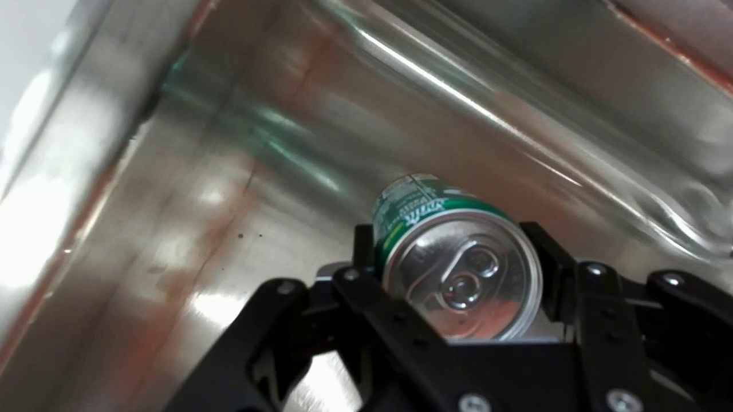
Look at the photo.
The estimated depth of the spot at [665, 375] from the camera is 11.5 cm.
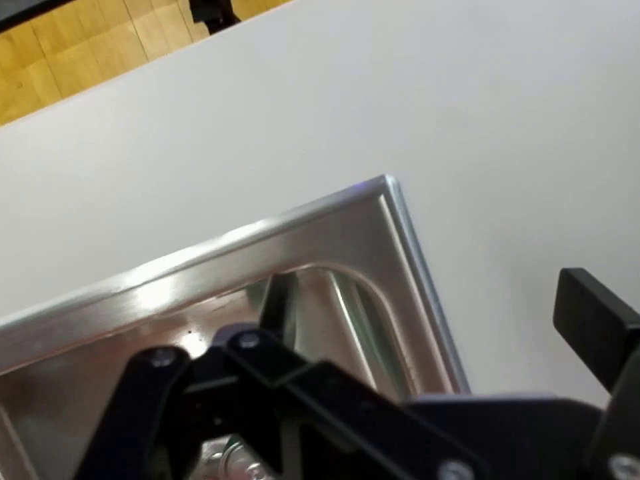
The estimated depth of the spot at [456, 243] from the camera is 28.4 cm.
